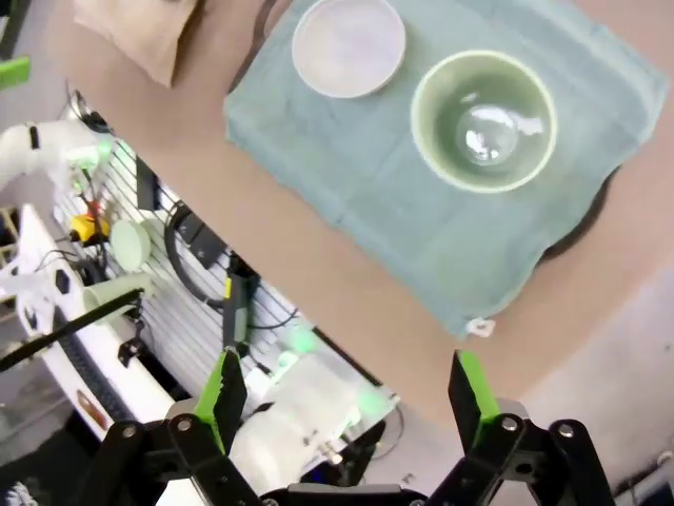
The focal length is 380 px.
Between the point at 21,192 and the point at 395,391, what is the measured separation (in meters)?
3.387

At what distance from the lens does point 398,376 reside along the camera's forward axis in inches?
18.32

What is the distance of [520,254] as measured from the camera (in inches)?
14.02

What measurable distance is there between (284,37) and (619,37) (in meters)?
0.371

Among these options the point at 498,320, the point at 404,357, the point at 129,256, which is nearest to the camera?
the point at 498,320

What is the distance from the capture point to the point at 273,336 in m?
0.710

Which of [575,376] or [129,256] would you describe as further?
[575,376]

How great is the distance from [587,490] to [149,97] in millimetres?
643

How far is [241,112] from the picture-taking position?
16.52 inches

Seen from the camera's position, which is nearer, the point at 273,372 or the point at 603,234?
the point at 603,234

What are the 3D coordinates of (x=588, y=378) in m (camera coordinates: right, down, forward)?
(0.936, 0.444, 1.187)

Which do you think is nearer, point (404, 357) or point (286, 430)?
point (404, 357)

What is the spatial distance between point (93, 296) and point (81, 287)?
246 millimetres

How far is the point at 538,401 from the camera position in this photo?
4.217 feet

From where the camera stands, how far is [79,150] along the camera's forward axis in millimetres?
718

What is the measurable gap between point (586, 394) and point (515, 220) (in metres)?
1.274

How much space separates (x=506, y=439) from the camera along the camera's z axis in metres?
0.087

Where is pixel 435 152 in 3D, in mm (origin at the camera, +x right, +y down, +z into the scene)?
(64, -74, 245)

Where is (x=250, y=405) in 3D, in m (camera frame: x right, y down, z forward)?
(-0.201, 0.317, 0.788)

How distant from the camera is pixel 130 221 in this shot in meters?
0.729

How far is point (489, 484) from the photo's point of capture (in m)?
0.072

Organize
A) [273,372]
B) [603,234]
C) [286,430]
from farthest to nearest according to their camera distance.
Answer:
[273,372]
[286,430]
[603,234]

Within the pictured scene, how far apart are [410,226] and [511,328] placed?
0.533ft
